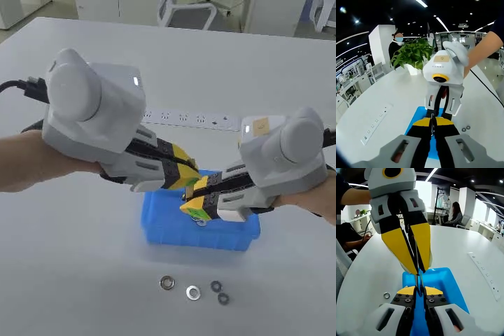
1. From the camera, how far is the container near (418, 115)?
Its depth is about 253 millimetres.
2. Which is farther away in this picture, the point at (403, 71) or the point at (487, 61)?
The point at (487, 61) is the more distant one.
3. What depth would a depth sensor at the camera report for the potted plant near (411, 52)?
Maybe 524 millimetres.
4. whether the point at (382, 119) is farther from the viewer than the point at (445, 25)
nope
